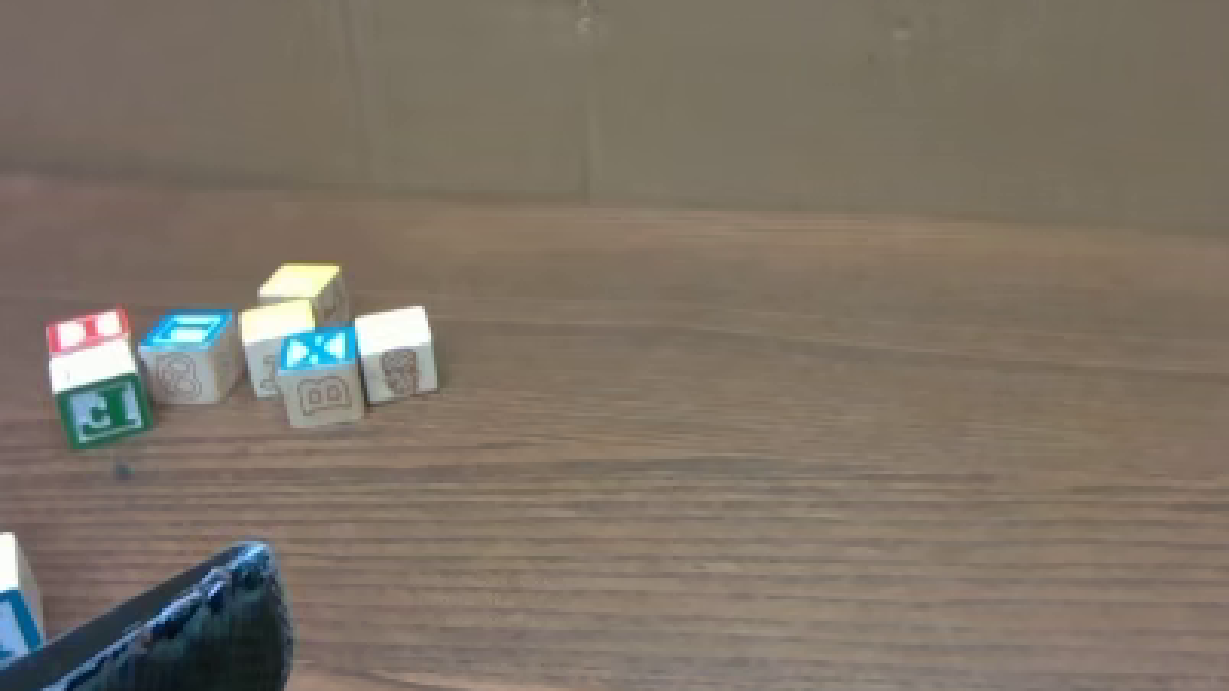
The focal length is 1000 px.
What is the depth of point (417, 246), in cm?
58.6
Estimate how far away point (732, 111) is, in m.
0.608
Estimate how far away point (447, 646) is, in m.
0.321
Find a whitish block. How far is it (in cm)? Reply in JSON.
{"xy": [392, 334], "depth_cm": 43.7}
